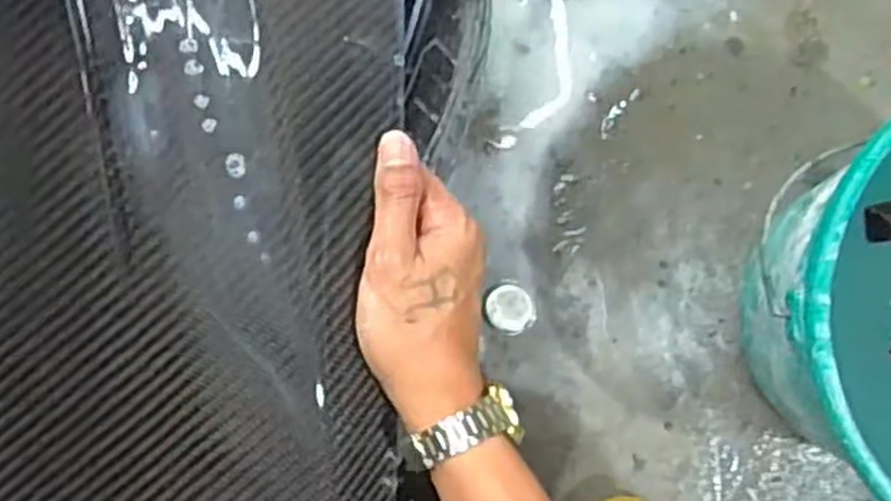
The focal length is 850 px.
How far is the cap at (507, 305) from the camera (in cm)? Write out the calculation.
Endpoints: (484, 308), (536, 308)
True span ≈ 4.2 cm
Span in the image = 536 - 484 = 52 px
Distance from the camera = focal length * true span / span in the image = 850 * 4.2 / 52 = 68.7 cm
